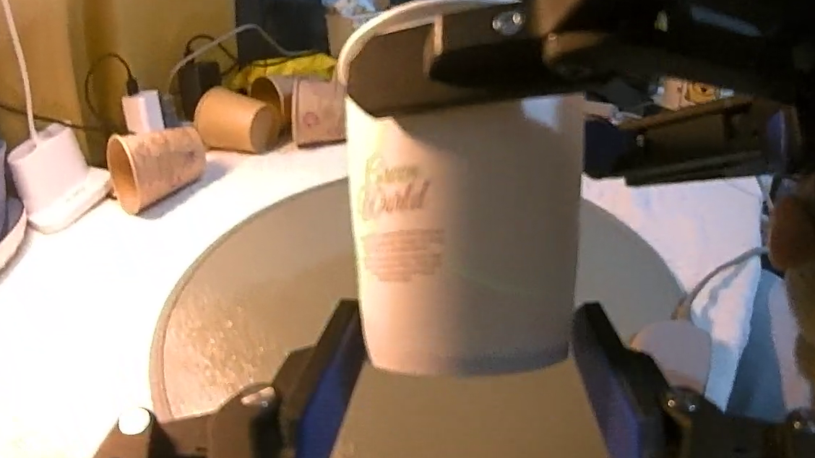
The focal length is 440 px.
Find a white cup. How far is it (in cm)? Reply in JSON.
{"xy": [467, 199], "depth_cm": 9.0}
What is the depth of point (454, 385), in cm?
19.1
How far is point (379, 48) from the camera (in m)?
0.09
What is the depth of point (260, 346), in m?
0.20
